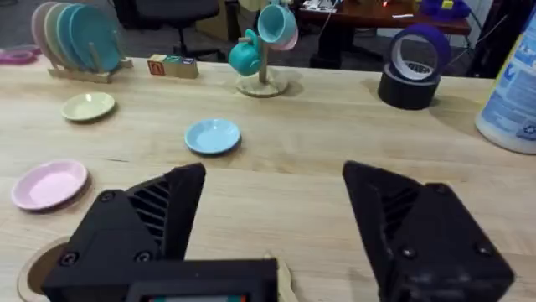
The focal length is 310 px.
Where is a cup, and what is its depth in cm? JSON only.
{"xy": [276, 23], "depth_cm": 47.6}
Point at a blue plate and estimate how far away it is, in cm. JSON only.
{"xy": [213, 134], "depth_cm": 45.2}
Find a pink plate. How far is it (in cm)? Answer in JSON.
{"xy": [53, 181], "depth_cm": 37.4}
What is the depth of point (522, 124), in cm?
41.4
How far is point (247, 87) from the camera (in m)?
0.554
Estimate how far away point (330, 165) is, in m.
0.411
